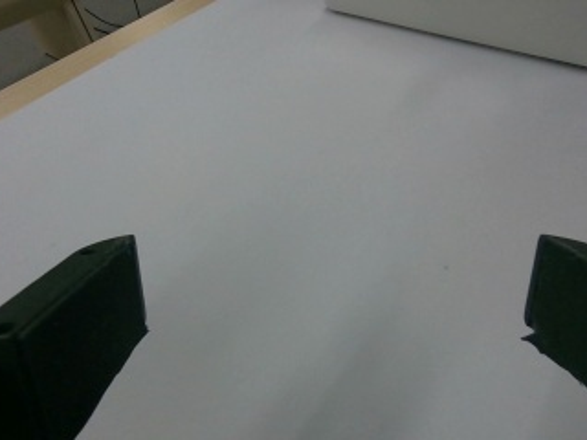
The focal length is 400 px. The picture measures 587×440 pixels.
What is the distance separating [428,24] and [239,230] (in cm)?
25.5

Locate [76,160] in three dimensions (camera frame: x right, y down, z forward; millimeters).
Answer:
(-157, -43, 290)

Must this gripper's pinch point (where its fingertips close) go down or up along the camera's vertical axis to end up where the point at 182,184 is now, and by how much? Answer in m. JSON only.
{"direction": "up", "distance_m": 0.031}

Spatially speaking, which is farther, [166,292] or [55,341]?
[166,292]

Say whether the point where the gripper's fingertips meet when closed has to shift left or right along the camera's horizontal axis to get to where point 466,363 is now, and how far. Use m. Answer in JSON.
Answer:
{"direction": "right", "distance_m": 0.064}

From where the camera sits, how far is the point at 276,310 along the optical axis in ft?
0.65

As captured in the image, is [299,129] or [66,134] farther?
[66,134]

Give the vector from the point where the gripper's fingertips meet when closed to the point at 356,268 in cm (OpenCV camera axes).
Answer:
(2.1, 1.8, 9.6)

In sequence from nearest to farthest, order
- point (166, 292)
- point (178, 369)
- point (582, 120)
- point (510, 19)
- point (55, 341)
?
point (55, 341) → point (178, 369) → point (166, 292) → point (582, 120) → point (510, 19)

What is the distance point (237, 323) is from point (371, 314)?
65mm

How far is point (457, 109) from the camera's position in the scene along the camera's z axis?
11.25 inches

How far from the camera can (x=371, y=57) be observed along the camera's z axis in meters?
0.34

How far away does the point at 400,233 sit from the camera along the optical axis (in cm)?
22.1

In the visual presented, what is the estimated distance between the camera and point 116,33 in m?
0.47

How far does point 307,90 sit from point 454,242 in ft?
0.57

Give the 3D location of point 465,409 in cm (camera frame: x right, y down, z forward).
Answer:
(7.1, 7.8, 16.1)

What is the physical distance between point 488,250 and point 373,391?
0.10 m

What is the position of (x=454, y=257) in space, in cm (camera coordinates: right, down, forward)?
(8.5, 2.0, 20.7)

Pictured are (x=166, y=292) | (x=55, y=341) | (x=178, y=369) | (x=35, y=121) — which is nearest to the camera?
(x=55, y=341)

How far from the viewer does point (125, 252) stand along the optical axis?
8.3 centimetres

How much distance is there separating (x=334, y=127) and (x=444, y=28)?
14.8cm

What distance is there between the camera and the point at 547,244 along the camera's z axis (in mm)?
84

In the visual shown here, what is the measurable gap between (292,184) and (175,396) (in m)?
0.14

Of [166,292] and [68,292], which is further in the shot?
[166,292]

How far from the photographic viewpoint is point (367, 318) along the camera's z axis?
0.19 meters

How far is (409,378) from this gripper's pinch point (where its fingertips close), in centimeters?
9.3

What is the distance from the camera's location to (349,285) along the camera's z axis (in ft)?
0.67
